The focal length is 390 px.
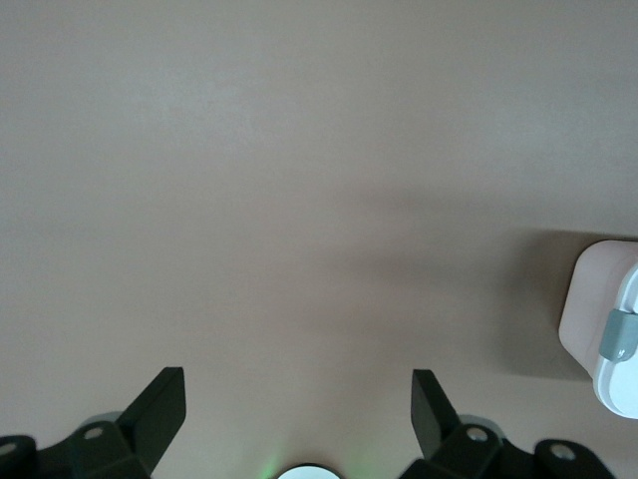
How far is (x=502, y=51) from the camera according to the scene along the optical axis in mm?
542

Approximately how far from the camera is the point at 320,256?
2.034ft

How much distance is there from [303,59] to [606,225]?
20.84 inches

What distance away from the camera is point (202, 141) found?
579 millimetres

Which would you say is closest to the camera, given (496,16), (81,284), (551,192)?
(496,16)

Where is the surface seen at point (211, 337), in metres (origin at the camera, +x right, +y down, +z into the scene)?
(-0.188, 0.160, 0.658)

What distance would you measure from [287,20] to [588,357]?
63.1cm

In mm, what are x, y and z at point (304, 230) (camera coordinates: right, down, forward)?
(-28, -22, 610)

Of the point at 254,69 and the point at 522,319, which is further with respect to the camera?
the point at 522,319

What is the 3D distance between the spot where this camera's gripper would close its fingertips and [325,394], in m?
0.557

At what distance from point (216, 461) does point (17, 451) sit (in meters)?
0.730

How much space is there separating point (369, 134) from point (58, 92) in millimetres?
463

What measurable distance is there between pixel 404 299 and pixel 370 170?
219 mm

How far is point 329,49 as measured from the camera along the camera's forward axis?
54.5cm

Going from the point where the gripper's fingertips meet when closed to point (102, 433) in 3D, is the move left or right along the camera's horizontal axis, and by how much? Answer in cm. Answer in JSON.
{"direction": "left", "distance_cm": 5.0}

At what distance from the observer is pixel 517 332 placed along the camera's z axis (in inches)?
25.48

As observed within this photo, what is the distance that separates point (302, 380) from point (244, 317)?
0.153 metres

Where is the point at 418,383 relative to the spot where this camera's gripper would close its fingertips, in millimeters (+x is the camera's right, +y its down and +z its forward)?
(45, -11, -24)

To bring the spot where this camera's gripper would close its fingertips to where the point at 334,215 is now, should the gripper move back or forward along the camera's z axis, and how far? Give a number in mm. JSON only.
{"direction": "forward", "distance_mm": 439}

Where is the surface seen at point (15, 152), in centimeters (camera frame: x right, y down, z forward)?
(-47.0, -14.0, 58.7)

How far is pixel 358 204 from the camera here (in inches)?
23.55

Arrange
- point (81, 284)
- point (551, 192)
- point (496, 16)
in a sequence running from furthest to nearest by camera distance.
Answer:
point (81, 284)
point (551, 192)
point (496, 16)

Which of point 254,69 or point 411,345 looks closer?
point 254,69

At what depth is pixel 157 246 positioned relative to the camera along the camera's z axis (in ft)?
2.034

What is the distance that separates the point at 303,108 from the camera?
1.853 feet

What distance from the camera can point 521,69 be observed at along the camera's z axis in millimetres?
547

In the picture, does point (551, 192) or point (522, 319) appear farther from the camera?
point (522, 319)
